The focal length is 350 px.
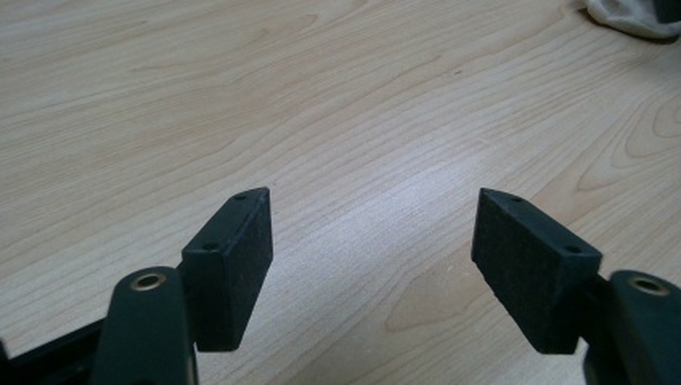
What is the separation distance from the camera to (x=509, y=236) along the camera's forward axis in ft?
0.277

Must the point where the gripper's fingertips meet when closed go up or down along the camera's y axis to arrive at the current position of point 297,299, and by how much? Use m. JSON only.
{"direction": "down", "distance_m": 0.038}

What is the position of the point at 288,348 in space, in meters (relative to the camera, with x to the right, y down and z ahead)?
(-0.021, 0.062, 0.139)

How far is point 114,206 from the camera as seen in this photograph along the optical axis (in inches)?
6.87

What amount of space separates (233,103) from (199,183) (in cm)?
6.3

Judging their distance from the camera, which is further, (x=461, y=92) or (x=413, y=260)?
(x=461, y=92)

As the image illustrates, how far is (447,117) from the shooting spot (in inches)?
8.45

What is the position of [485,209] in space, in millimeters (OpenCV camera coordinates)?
(40, 5, 96)

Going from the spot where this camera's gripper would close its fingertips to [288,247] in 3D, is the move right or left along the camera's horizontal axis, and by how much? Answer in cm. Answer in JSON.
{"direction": "left", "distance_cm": 3.4}

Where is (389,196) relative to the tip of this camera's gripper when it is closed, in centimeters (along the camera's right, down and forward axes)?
(1.6, -0.6, 6.8)

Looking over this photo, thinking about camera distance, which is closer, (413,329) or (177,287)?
(177,287)

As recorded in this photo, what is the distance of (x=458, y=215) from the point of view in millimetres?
175

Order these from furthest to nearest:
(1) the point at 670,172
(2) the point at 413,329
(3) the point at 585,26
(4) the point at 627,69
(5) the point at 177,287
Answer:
(3) the point at 585,26, (4) the point at 627,69, (1) the point at 670,172, (2) the point at 413,329, (5) the point at 177,287

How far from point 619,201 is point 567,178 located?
0.026 m

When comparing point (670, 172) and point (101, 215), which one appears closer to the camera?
point (101, 215)

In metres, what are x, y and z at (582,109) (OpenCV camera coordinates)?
(0.154, -0.053, 0.221)

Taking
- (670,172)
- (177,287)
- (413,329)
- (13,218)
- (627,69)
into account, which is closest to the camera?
(177,287)

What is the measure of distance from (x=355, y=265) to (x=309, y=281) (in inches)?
0.87

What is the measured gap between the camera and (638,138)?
207mm

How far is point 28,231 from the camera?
0.165 m

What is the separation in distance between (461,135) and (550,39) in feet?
0.448

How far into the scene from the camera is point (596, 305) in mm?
64

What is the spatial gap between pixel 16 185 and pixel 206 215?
10.3 cm

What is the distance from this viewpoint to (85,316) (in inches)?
5.67

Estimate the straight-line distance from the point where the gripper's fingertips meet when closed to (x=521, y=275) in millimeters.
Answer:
48

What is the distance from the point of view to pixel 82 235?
0.165 metres
